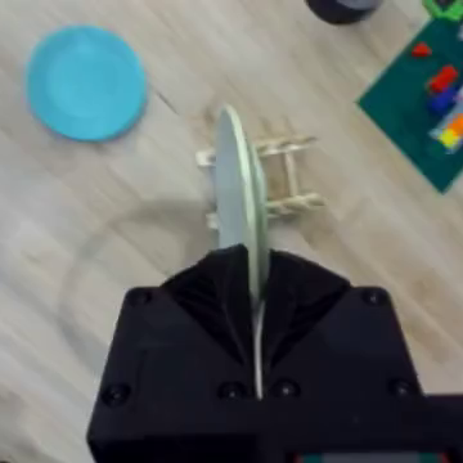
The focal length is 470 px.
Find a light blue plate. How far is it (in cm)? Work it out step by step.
Pixel: (85, 72)
Opposite edges: (27, 83), (145, 83)
Span in the image = 145 − 27 = 118 px
Real span ≈ 11.3 cm
Depth = focal length × real span / span in the image = 470 × 11.3 / 118 = 45.0 cm
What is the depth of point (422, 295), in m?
0.59
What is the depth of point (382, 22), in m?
0.55
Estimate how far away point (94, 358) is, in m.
0.49
